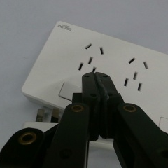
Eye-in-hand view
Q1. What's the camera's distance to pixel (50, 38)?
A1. 15.2 cm.

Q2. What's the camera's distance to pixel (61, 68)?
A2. 14.1 cm.

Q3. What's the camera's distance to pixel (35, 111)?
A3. 15.1 cm.

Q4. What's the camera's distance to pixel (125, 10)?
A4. 19.7 cm.

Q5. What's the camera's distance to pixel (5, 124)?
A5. 14.6 cm.

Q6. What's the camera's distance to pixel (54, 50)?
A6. 14.7 cm.

